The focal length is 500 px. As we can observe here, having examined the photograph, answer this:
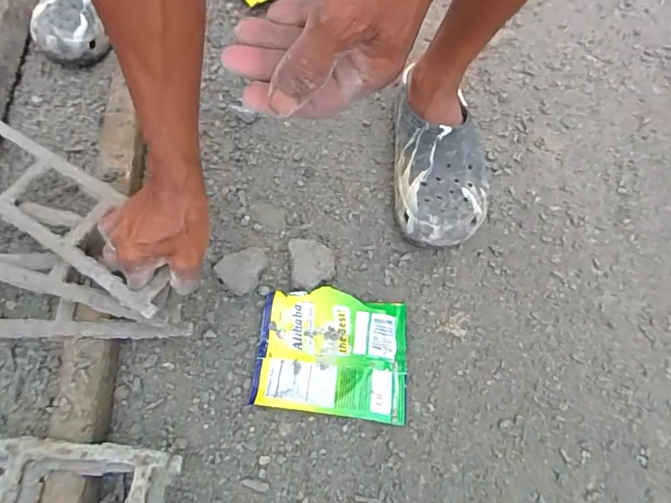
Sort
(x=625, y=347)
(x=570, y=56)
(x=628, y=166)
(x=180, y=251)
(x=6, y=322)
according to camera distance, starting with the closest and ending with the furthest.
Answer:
1. (x=180, y=251)
2. (x=6, y=322)
3. (x=625, y=347)
4. (x=628, y=166)
5. (x=570, y=56)

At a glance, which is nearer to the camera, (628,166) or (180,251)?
(180,251)

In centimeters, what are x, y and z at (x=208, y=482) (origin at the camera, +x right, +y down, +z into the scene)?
(-12.8, 23.2, 50.6)

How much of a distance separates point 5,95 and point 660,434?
2.929 ft

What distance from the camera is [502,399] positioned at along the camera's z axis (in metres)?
0.56

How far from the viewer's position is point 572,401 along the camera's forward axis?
1.830 feet

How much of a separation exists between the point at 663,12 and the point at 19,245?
0.98 m

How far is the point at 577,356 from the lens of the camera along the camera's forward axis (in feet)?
1.89

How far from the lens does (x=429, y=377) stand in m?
0.56

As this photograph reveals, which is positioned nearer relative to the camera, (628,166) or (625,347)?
(625,347)

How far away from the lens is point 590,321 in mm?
592

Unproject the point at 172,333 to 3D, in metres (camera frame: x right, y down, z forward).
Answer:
(-0.166, 0.083, 0.507)

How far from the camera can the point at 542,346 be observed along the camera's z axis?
0.58 m

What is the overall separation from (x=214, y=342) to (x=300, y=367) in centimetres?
10.1

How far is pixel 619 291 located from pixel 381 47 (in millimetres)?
498

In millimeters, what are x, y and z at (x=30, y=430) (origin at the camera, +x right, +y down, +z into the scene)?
(-315, 185, 510)

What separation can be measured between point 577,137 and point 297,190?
390 millimetres

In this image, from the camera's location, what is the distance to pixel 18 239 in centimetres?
58.7

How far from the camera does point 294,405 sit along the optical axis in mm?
523

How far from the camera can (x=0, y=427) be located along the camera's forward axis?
0.51 meters

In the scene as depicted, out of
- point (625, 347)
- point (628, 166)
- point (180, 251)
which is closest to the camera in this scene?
point (180, 251)

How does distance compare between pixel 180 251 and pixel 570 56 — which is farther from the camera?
pixel 570 56

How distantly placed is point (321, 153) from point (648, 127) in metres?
0.46
